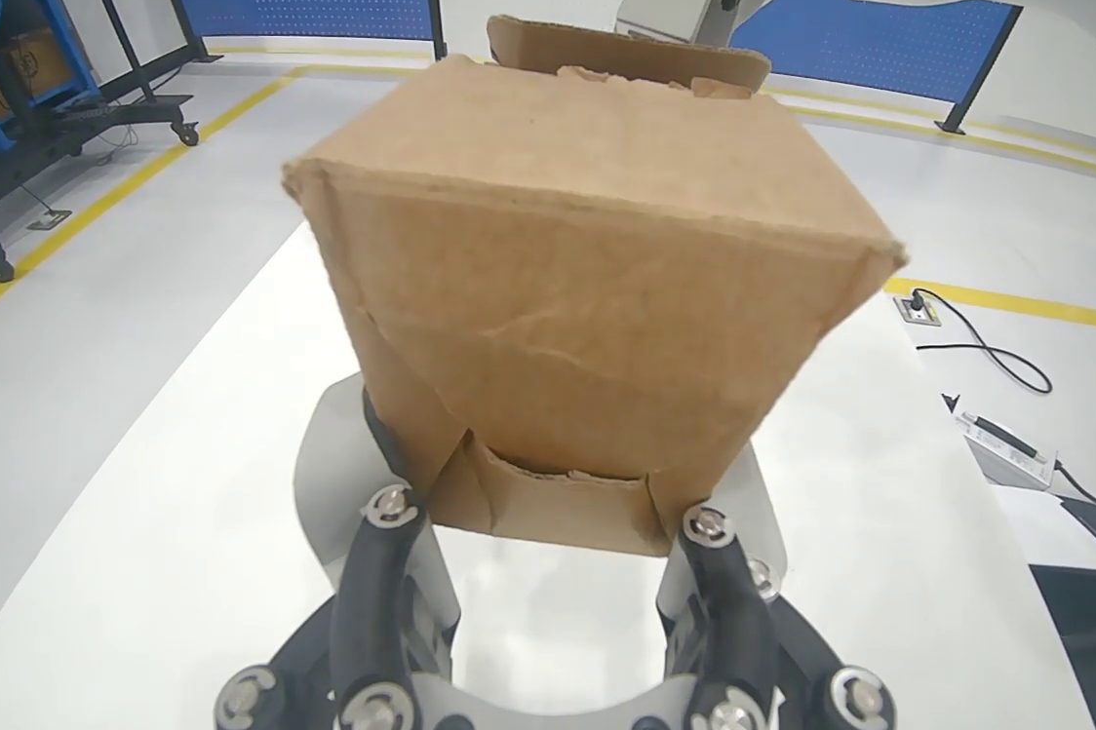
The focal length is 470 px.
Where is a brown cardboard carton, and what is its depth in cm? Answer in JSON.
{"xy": [583, 275], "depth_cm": 6.2}
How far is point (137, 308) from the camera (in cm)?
124.9
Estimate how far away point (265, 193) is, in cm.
166.1
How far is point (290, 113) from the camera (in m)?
2.143
